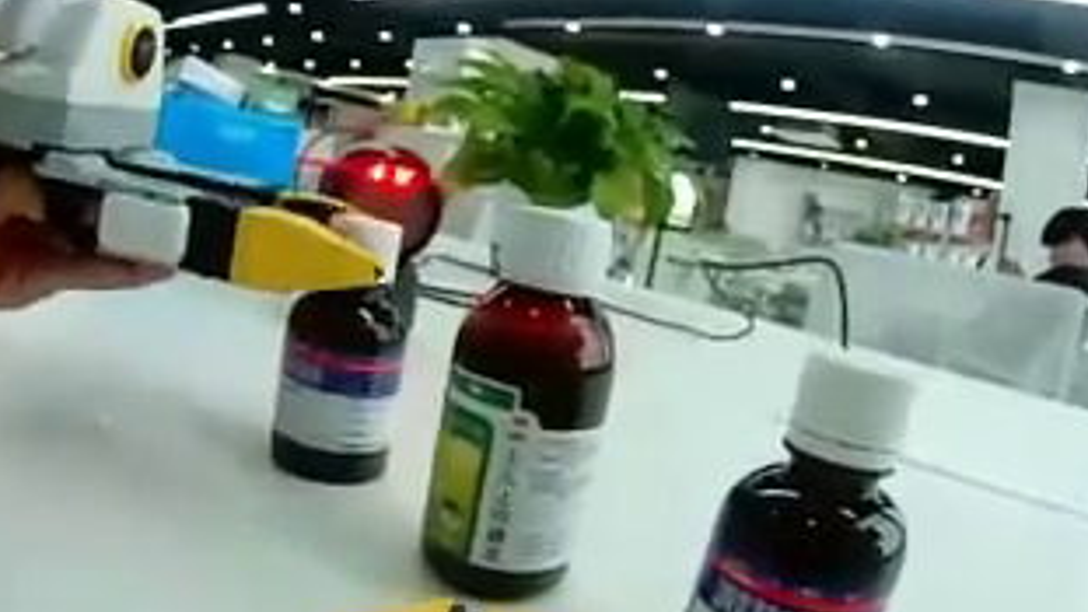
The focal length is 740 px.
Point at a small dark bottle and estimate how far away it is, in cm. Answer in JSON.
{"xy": [344, 337], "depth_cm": 26.4}
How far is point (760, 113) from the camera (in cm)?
496.2
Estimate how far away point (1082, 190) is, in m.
3.781
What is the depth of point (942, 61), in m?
4.366
